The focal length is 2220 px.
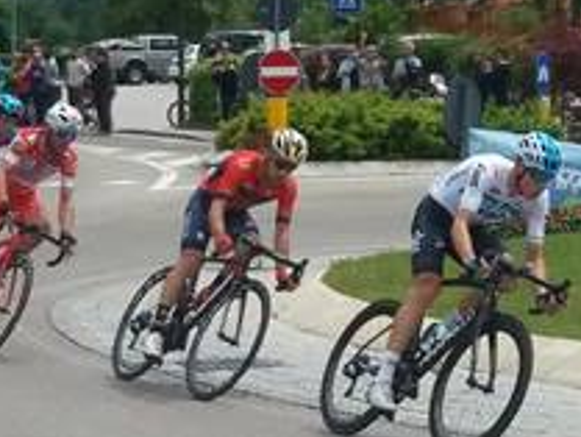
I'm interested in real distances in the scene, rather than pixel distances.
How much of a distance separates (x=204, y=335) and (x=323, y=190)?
55.2 ft

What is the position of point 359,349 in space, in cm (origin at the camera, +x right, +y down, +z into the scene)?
(34, 65, 1096)

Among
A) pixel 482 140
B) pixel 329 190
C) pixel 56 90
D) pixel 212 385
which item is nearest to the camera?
pixel 212 385

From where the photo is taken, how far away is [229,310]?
40.3 feet

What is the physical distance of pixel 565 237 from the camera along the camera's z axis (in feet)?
61.5

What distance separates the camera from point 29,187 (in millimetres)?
13631

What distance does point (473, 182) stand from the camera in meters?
10.3

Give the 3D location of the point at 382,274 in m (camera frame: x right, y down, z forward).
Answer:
(0.71, 0.43, 17.17)

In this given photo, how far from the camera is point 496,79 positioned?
40112 mm

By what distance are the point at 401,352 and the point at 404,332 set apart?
0.33ft

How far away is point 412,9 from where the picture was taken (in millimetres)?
65442

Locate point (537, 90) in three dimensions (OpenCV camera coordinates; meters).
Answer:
(4.45, -2.30, 39.84)

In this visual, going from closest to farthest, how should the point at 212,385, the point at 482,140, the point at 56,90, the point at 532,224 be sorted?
1. the point at 532,224
2. the point at 212,385
3. the point at 482,140
4. the point at 56,90

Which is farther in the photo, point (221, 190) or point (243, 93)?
point (243, 93)

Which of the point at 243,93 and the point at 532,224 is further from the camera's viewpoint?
the point at 243,93

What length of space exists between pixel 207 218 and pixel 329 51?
42610 mm

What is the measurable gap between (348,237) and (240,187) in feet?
34.4

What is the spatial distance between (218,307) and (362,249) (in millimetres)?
9137

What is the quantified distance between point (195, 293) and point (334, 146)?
2122 cm

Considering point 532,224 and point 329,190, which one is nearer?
point 532,224

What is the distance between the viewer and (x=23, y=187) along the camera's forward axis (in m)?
13.6

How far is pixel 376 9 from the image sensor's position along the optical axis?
193ft

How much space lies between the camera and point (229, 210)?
12197mm
